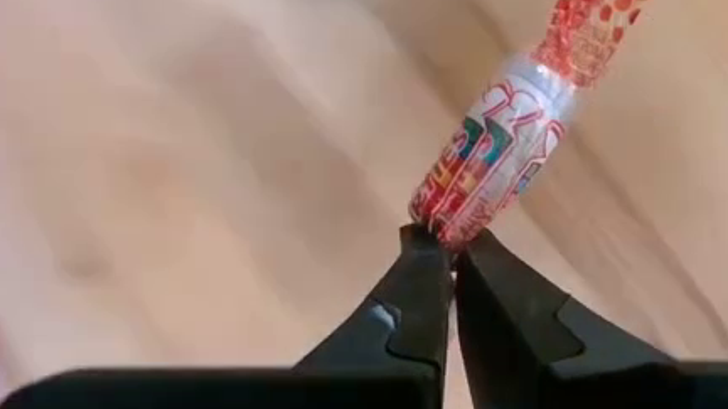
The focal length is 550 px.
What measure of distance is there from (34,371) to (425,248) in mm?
166

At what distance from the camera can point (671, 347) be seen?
0.15m

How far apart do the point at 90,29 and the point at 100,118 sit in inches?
1.03

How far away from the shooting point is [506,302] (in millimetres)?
75

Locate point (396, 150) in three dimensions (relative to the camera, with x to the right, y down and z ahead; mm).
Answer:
(10, -15, 154)

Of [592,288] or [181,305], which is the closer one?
[592,288]

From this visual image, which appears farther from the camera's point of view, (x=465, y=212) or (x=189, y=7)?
(x=189, y=7)

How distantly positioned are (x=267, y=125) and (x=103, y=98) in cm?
5.1

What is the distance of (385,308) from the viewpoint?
0.07 m

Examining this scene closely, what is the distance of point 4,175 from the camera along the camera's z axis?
0.591ft

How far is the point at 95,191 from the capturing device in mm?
175

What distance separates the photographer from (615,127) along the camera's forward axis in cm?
14.1

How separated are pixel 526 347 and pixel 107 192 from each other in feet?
0.48

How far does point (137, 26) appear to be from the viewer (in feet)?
0.52

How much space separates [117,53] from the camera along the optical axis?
0.533 feet

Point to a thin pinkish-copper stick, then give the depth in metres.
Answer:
[521,123], 0.096 metres

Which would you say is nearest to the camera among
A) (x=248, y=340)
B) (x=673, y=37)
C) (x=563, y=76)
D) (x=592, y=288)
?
(x=563, y=76)

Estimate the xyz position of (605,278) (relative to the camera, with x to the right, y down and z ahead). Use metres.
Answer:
(0.068, 0.021, 0.152)
